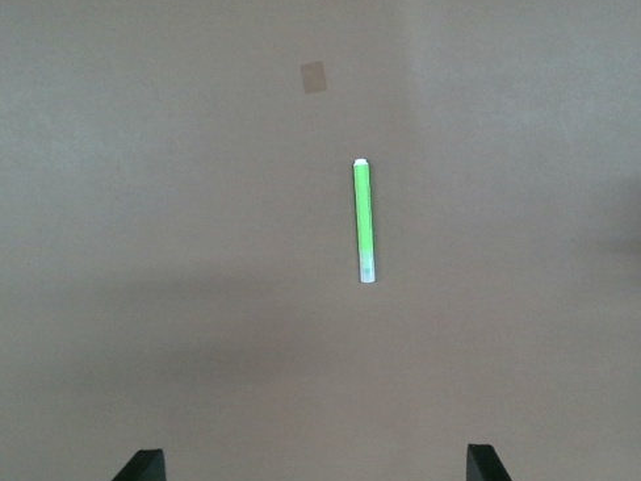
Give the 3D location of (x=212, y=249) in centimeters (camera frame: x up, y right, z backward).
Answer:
(-1.0, -12.0, -57.5)

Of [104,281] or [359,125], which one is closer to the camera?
[359,125]

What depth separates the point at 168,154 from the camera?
567 mm

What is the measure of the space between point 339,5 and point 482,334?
1.250 feet

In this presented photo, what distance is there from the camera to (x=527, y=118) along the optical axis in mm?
523

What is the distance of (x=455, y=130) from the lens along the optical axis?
53.2cm

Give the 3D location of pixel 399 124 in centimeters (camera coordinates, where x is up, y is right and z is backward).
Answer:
(12.2, 8.4, -53.7)

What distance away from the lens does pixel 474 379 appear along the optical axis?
562 mm

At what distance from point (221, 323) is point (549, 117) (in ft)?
1.38

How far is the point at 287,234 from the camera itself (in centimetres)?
56.5

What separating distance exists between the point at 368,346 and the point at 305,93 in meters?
0.28

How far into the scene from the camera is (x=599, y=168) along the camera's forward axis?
52.0 cm

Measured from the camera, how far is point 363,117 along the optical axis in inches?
21.28

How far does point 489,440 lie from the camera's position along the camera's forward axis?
0.57 metres

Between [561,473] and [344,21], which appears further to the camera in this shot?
[561,473]

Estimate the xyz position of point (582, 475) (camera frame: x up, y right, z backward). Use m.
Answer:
(-0.274, 0.306, -0.562)

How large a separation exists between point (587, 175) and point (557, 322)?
16.2 centimetres

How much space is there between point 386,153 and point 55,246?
0.39m

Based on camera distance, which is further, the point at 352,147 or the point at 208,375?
the point at 208,375

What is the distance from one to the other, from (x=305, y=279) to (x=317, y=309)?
37 millimetres

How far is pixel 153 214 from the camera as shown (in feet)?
1.89
